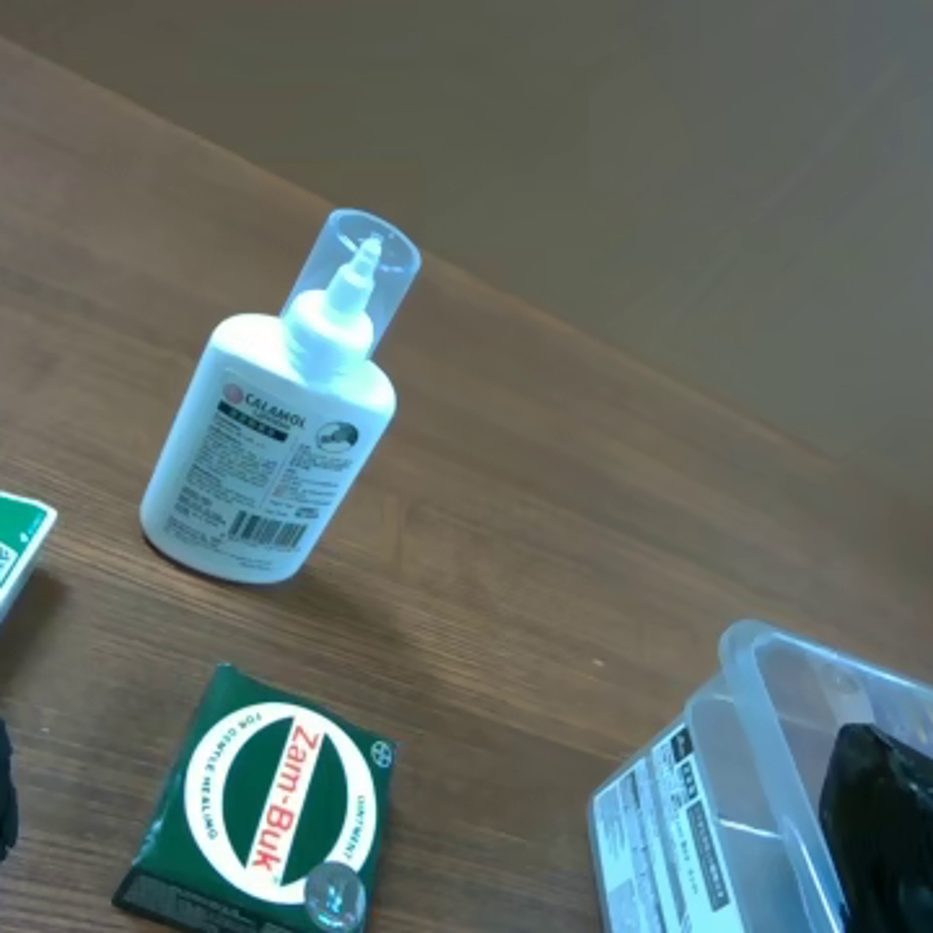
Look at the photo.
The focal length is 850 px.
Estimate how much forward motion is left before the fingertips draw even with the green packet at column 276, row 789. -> It's 9.9 cm.
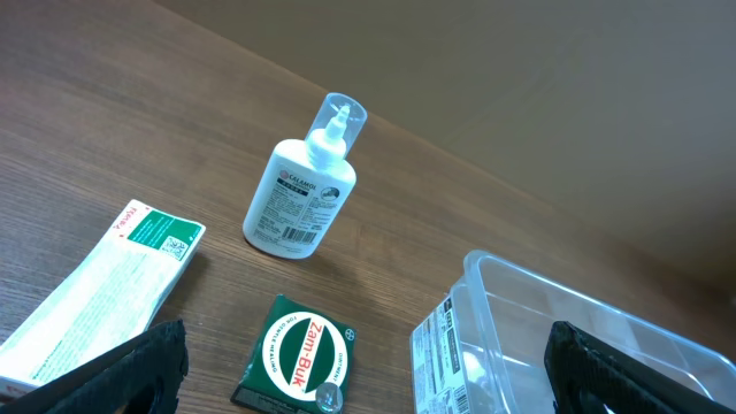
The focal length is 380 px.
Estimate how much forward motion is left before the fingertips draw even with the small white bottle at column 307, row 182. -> It's 17.0 cm.
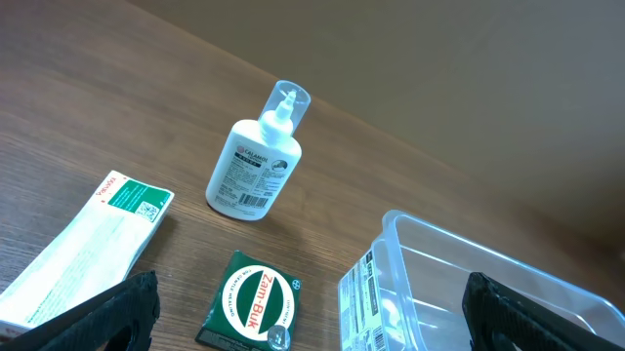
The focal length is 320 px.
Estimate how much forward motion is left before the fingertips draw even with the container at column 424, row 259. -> It's 15.7 cm.
